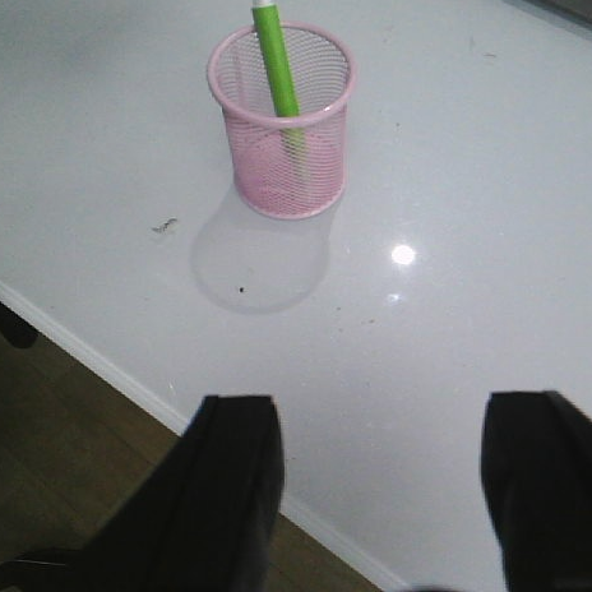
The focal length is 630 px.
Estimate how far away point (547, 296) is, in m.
0.43
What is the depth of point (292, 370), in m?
0.39
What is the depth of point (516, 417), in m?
0.11
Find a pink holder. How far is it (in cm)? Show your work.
Pixel: (287, 158)
Edges: (225, 121), (345, 121)
Span in the image = 345 - 225 = 120 px
Actual span: about 7.3 cm
Depth = focal length * actual span / span in the image = 630 * 7.3 / 120 = 38.3 cm
